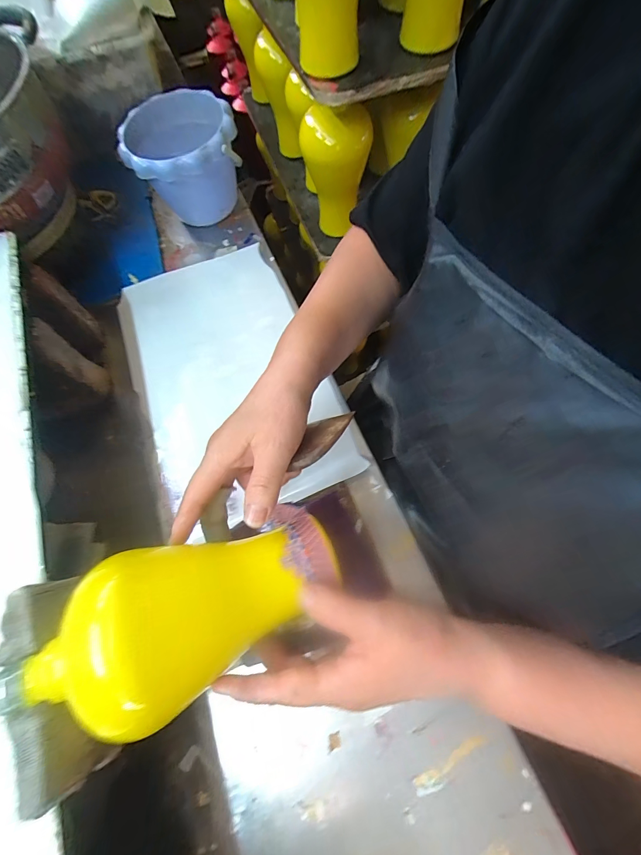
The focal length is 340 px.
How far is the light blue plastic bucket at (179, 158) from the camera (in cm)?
50.8
